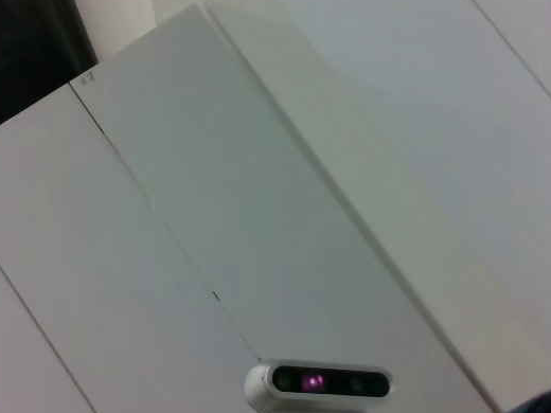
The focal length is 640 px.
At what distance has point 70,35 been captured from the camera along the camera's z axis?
339.2cm

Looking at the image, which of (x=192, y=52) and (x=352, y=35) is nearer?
(x=352, y=35)

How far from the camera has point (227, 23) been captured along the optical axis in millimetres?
1514

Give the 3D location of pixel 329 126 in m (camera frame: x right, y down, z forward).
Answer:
(0.110, -0.164, 1.315)

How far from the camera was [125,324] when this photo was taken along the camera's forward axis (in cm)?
148.7

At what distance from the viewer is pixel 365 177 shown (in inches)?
51.06

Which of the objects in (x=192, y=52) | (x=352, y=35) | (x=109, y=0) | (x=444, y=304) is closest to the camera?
(x=352, y=35)

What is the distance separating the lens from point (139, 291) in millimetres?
1497

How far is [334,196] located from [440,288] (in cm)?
35.3

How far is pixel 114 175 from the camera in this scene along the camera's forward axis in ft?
5.037

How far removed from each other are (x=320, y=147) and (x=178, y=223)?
38.0 cm

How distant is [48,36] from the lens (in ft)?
13.423

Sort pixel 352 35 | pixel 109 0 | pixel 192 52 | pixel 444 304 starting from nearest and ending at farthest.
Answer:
1. pixel 352 35
2. pixel 444 304
3. pixel 192 52
4. pixel 109 0

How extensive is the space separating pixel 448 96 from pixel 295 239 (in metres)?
0.725

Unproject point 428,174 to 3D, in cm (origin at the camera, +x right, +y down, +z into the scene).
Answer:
(24.2, -5.1, 101.5)

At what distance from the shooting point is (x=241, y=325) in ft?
4.868

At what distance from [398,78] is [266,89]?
2.173 feet

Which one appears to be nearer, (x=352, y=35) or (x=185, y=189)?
(x=352, y=35)

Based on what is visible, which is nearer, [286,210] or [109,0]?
[286,210]

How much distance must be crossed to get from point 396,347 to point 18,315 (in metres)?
0.873

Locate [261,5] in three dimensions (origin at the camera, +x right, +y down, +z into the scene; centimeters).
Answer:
(-2.8, -39.4, 127.2)

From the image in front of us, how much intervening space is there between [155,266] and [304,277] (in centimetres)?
35.1

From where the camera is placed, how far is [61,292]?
1.497 meters
